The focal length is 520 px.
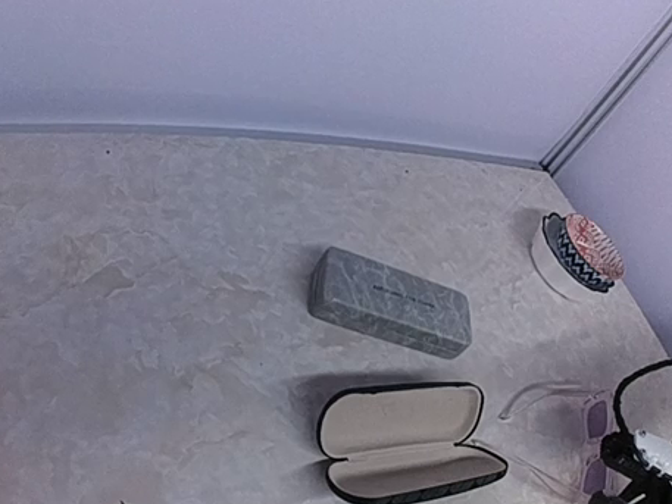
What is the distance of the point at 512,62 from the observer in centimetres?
71.1

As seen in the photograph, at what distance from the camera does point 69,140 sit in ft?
1.584

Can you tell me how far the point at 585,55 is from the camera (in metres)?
0.745

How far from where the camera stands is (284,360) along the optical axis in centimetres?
43.3

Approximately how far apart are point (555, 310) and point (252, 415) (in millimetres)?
444

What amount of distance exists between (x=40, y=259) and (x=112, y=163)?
0.458ft

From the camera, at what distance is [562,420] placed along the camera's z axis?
0.520m

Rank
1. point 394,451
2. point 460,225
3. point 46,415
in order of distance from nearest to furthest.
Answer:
1. point 46,415
2. point 394,451
3. point 460,225

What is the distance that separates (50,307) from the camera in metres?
0.369

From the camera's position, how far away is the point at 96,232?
0.431 metres

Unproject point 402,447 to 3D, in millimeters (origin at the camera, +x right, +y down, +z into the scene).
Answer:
(55, 163, 410)

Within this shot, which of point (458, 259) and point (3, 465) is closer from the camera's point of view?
point (3, 465)

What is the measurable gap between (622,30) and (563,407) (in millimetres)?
621

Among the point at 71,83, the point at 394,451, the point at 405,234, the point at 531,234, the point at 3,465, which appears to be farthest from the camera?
the point at 531,234

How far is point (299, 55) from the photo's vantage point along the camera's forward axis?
0.578m

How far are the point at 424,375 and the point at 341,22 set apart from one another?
1.309 ft

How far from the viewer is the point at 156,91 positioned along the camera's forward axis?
543mm

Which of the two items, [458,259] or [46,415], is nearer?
[46,415]

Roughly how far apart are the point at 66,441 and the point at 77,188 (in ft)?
0.798

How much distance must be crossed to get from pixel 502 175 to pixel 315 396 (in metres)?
0.556

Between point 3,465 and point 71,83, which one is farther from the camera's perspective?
point 71,83

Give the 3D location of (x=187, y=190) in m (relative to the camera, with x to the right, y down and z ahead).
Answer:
(-0.150, -0.063, 0.510)

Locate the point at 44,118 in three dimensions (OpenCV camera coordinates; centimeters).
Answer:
(-32.4, -15.1, 50.4)
